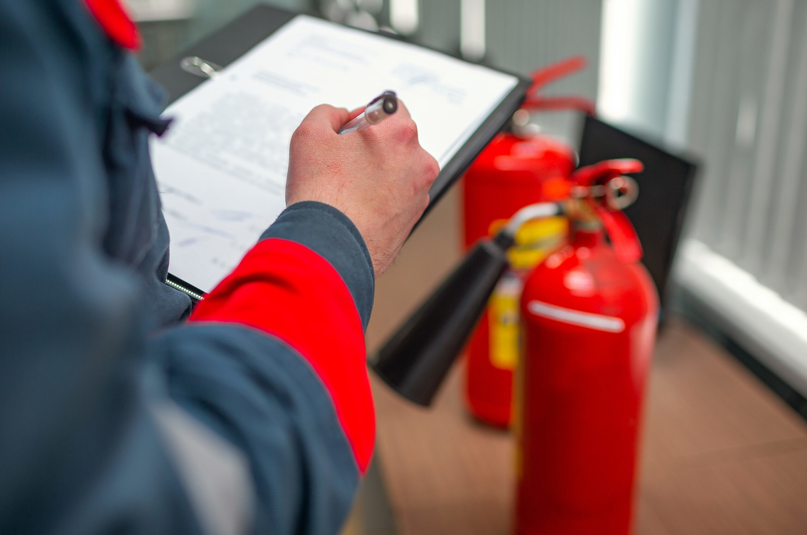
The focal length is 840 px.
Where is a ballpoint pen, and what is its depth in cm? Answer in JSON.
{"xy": [373, 112], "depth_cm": 53.1}
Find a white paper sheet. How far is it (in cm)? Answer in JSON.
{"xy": [267, 112], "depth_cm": 64.8}
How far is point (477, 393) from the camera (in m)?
0.978
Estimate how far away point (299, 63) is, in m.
0.674
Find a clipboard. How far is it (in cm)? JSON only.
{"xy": [270, 24], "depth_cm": 72.0}
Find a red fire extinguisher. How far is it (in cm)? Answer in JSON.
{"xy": [492, 208], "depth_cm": 95.4}
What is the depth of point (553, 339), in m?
0.730
